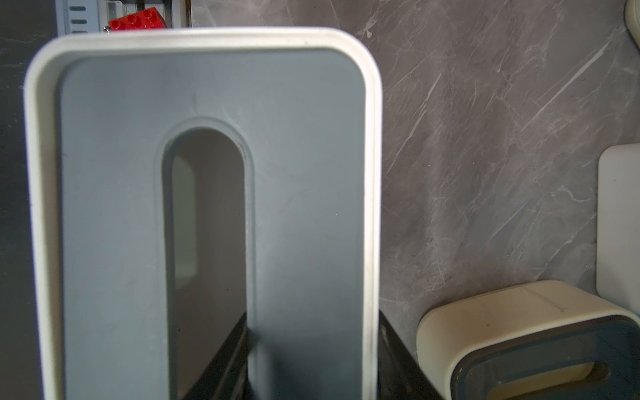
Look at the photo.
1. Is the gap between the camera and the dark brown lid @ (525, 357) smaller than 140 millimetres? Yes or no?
no
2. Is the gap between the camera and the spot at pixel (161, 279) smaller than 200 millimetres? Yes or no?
yes
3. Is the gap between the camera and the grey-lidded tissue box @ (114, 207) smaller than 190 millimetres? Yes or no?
yes
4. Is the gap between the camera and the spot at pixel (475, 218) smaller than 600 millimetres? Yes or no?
yes
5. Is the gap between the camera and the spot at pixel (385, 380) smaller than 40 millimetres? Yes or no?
no
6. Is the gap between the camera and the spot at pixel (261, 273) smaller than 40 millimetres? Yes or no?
no
